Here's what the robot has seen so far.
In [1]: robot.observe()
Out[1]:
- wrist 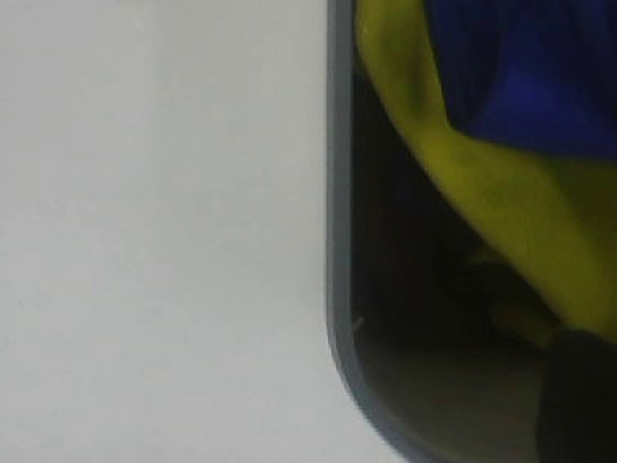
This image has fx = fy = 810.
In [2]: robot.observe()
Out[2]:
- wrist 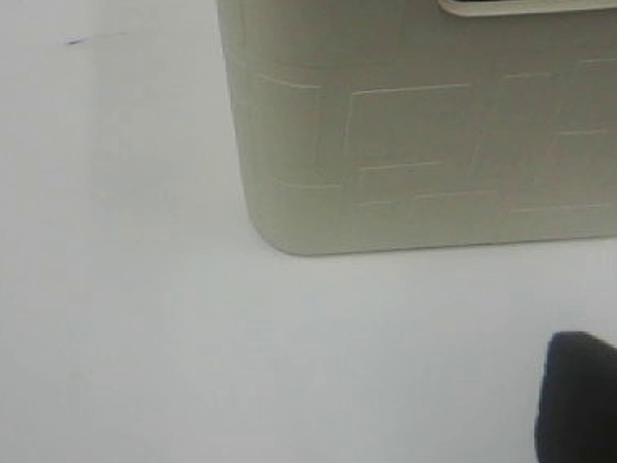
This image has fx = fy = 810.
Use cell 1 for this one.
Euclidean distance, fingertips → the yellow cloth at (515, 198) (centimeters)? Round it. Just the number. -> 26
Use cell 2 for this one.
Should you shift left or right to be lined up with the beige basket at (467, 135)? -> right
